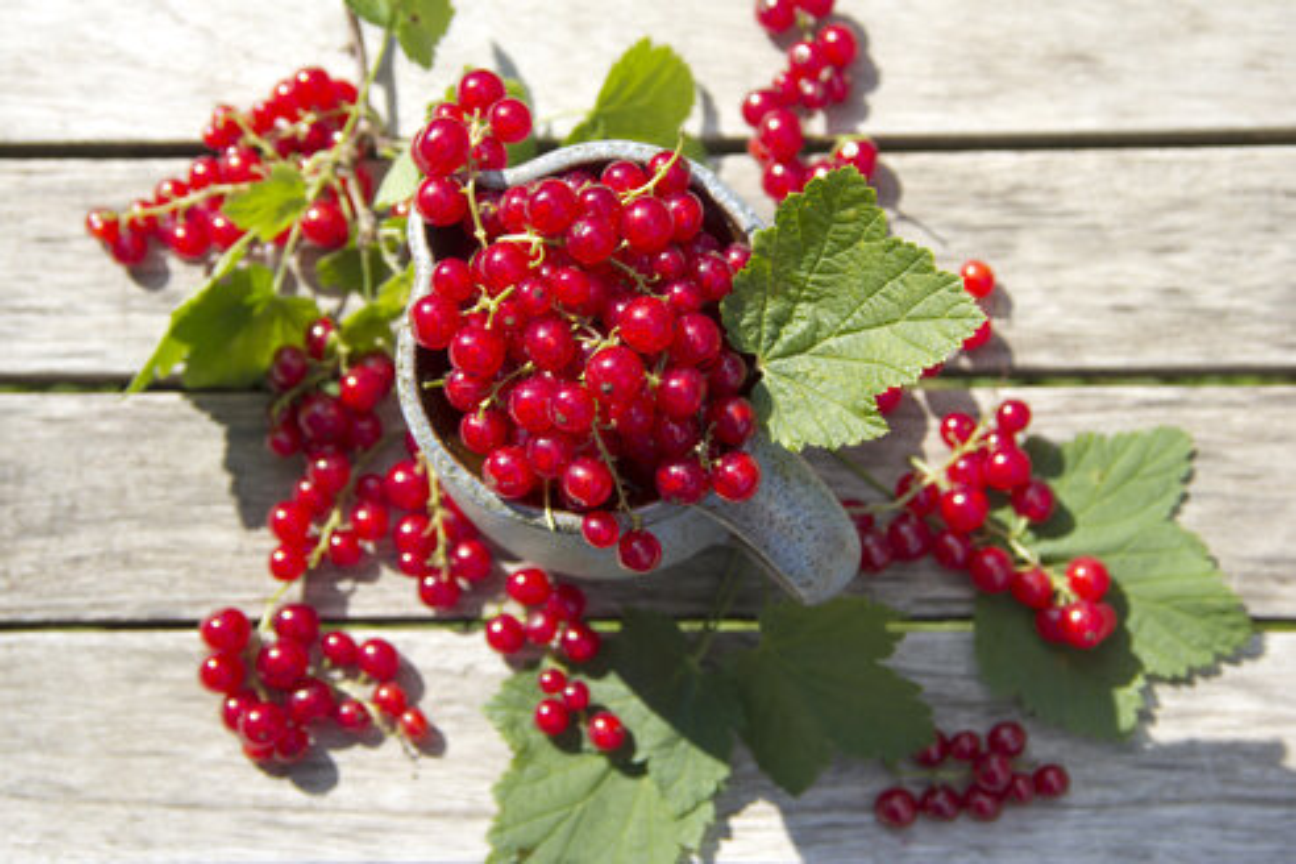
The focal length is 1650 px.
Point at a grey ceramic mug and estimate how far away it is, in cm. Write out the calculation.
Pixel: (683, 533)
Endpoints: (409, 243), (831, 596)
Apparent span = sqrt((831 - 409)^2 + (596 - 243)^2) = 550 px
Physical span ≈ 12.4 cm
Distance from the camera = focal length * physical span / apparent span = 1650 * 12.4 / 550 = 37.2 cm
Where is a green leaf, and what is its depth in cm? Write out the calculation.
Pixel: (1141, 578)
Endpoints: (1081, 730), (1152, 430)
Apparent span = sqrt((1152 - 1081)^2 + (730 - 430)^2) = 308 px
Physical span ≈ 8.6 cm
Distance from the camera = focal length * physical span / apparent span = 1650 * 8.6 / 308 = 46.1 cm
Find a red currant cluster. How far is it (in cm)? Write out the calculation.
Pixel: (586, 335)
Endpoints: (459, 88), (659, 557)
Apparent span = sqrt((659 - 459)^2 + (557 - 88)^2) = 510 px
Physical span ≈ 10.8 cm
Distance from the camera = focal length * physical span / apparent span = 1650 * 10.8 / 510 = 34.9 cm
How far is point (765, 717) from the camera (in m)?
0.447
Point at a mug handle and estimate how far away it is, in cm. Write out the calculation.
Pixel: (791, 525)
Endpoints: (749, 443), (841, 588)
Apparent span = sqrt((841 - 749)^2 + (588 - 443)^2) = 172 px
Physical span ≈ 3.9 cm
Distance from the camera = focal length * physical span / apparent span = 1650 * 3.9 / 172 = 37.4 cm
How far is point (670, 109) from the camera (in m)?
0.451
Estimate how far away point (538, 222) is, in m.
0.340
